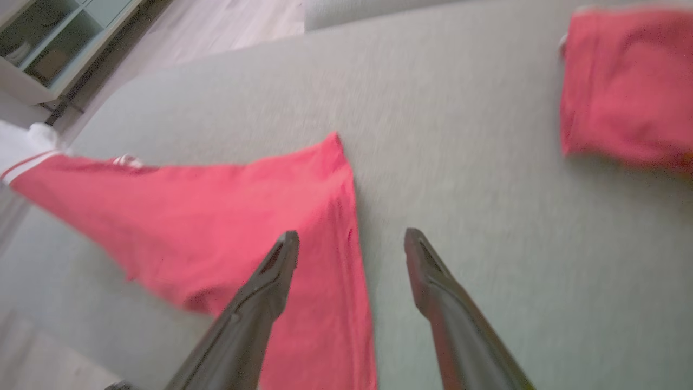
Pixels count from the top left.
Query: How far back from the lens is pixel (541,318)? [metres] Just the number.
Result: 0.155
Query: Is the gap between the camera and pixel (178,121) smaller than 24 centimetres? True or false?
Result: False.
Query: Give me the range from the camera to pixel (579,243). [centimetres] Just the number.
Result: 16.3
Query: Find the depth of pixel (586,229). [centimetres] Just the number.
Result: 16.4
